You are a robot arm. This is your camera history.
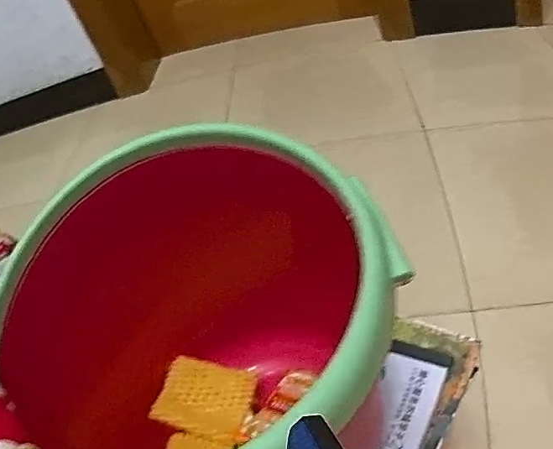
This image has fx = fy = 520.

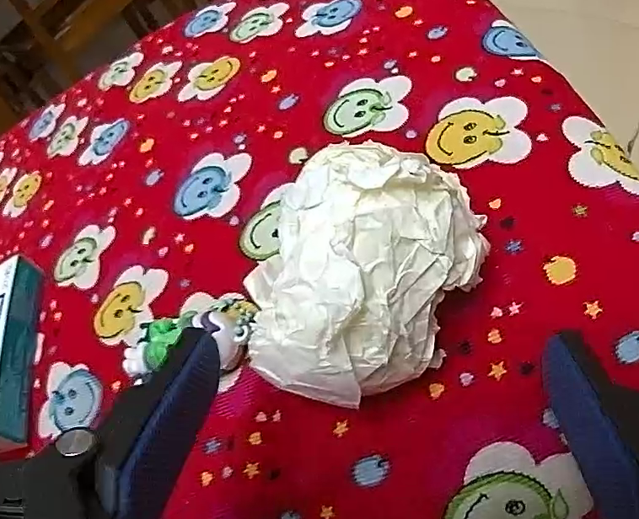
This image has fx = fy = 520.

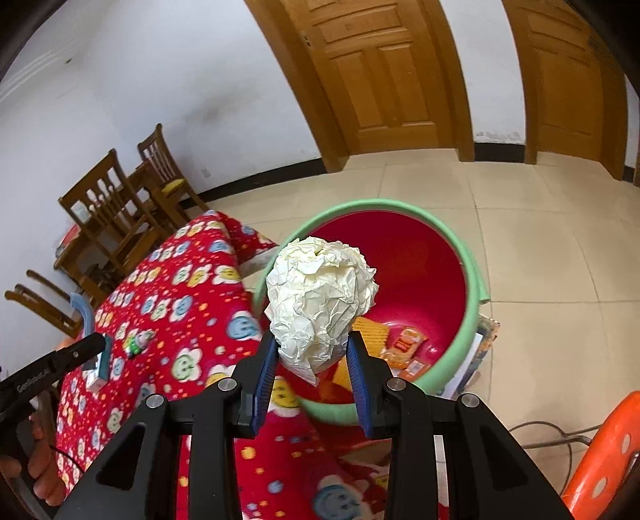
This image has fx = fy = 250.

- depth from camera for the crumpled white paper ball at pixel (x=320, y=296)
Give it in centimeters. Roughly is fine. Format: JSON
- {"value_cm": 10}
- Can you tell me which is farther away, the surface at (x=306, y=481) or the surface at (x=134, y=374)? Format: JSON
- {"value": "surface at (x=134, y=374)"}
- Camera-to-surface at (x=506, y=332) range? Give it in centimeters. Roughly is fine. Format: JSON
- {"value_cm": 56}
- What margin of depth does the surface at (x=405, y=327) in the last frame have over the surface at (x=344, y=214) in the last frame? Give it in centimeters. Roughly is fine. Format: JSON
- {"value_cm": 11}
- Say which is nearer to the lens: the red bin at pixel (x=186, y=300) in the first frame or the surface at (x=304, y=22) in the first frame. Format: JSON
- {"value": "red bin at pixel (x=186, y=300) in the first frame"}
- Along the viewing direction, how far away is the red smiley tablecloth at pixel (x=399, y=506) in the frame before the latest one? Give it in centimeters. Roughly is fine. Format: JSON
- {"value_cm": 12}
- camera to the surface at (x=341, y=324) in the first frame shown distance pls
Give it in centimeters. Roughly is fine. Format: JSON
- {"value_cm": 42}
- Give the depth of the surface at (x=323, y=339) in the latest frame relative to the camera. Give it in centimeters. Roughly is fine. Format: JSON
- {"value_cm": 10}
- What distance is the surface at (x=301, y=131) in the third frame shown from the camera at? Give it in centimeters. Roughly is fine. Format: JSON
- {"value_cm": 143}
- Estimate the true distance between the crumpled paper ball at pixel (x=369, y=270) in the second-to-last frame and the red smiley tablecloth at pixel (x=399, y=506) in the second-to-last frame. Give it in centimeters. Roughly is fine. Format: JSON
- {"value_cm": 6}
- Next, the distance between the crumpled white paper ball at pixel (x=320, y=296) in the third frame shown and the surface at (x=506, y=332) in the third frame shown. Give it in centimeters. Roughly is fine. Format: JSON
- {"value_cm": 75}
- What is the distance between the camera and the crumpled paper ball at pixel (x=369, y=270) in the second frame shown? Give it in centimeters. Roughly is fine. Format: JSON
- {"value_cm": 11}
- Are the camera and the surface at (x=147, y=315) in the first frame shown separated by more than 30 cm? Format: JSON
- {"value": true}
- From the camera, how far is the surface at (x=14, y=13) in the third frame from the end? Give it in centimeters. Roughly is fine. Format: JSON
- {"value_cm": 144}
